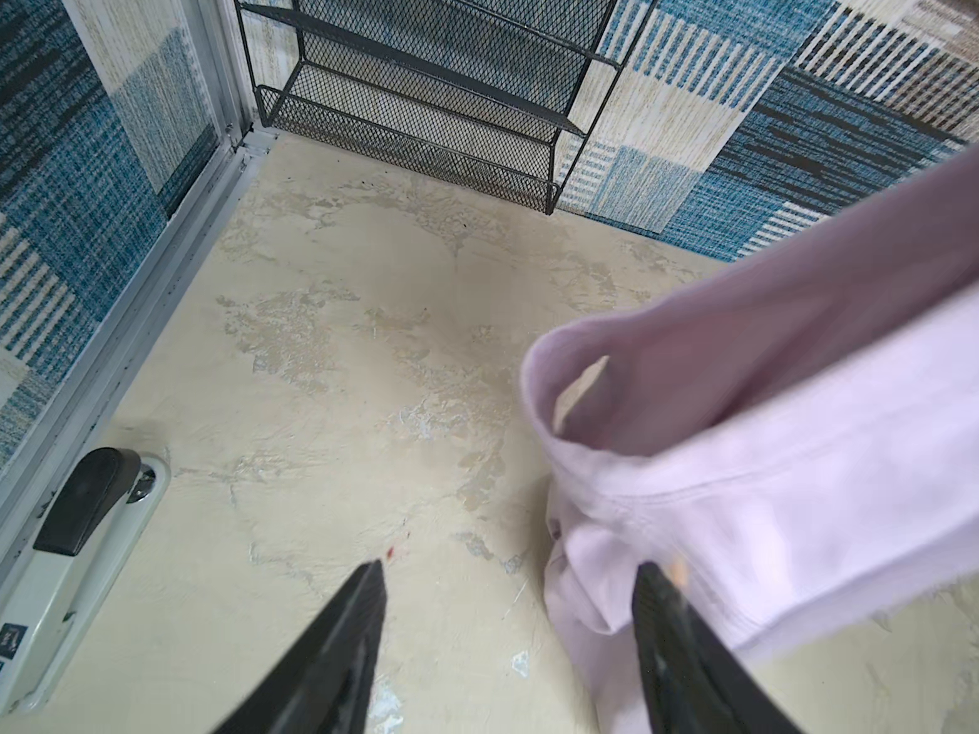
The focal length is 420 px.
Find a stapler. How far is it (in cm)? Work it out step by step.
Pixel: (79, 569)
Endpoints: (29, 563), (102, 604)
Size in the image = √((102 − 29)² + (604 − 563)²) = 84 px
Actual size ≈ 5.4 cm
Depth = focal length × actual size / size in the image = 420 × 5.4 / 84 = 27.0 cm
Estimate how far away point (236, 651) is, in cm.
30.8
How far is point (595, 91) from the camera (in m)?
0.52
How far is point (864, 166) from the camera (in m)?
0.57
